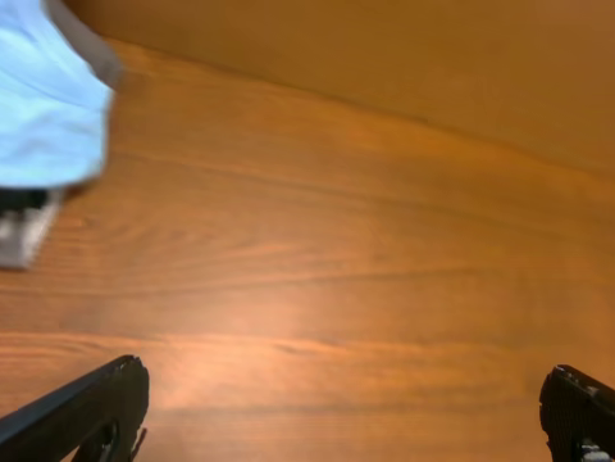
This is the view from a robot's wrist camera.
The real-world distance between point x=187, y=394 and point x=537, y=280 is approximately 56.4 cm.
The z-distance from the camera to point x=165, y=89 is 56.4 cm.
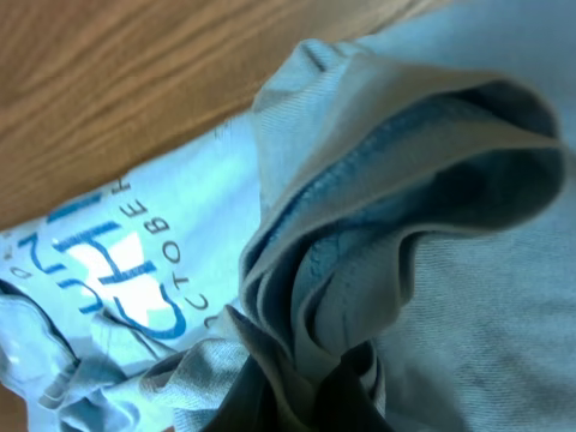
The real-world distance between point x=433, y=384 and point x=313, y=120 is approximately 12.7 cm.
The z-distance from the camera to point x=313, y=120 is 16.0 cm.
